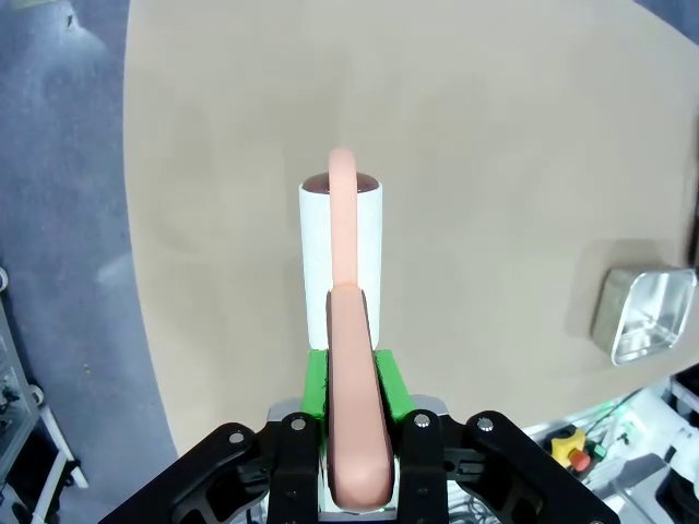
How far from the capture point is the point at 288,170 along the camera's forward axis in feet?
1.06

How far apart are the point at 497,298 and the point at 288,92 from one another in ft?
0.97

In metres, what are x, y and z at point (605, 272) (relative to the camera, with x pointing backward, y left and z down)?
(-0.440, -0.333, 0.006)

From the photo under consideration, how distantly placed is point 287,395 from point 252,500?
29.8 cm

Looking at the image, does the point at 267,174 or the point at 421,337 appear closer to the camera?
the point at 267,174

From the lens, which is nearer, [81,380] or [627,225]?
[627,225]

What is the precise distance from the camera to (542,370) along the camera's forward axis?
0.46m

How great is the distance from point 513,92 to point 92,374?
135.7cm

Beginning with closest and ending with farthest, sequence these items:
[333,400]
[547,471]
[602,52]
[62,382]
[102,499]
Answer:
[547,471]
[333,400]
[602,52]
[62,382]
[102,499]

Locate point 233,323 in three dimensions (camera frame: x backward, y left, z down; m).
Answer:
(-0.354, 0.107, 0.051)

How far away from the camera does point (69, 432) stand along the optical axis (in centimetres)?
112.4

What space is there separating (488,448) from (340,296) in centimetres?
9.1

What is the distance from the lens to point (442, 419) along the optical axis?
0.367 ft

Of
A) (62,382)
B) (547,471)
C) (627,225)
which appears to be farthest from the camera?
(62,382)

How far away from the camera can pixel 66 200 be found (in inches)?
36.15

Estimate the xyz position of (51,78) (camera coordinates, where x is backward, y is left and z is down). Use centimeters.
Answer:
(-80.2, 84.2, -53.9)

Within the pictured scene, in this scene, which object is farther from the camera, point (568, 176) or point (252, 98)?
point (568, 176)

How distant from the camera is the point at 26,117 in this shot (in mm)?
813

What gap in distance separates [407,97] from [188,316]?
0.914 feet

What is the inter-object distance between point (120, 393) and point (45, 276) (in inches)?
17.96

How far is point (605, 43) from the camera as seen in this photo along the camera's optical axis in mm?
346

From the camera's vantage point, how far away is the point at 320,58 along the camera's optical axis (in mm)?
300

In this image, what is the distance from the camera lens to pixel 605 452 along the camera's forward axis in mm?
743
